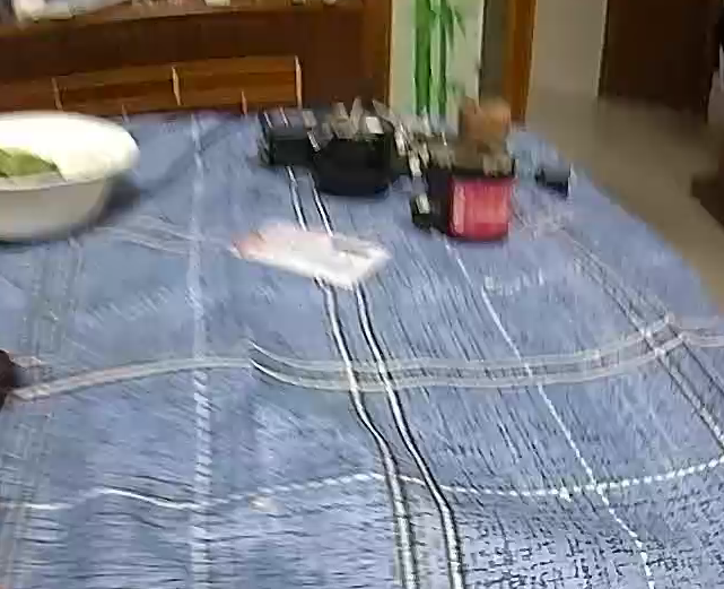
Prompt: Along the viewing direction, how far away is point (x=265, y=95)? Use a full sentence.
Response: The range from the camera to point (x=265, y=95) is 1.138 metres.

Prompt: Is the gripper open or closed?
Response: Can't tell; the gripper isn't clearly visible.

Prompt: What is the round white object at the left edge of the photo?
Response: It is a white bowl with something green inside.

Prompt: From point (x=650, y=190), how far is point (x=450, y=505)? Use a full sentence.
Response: In the real scene, point (x=650, y=190) and point (x=450, y=505) are separated by 3.142 metres, point to point.

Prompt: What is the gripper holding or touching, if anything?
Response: No gripper is clearly in view, so nothing can be seen being held or touched.

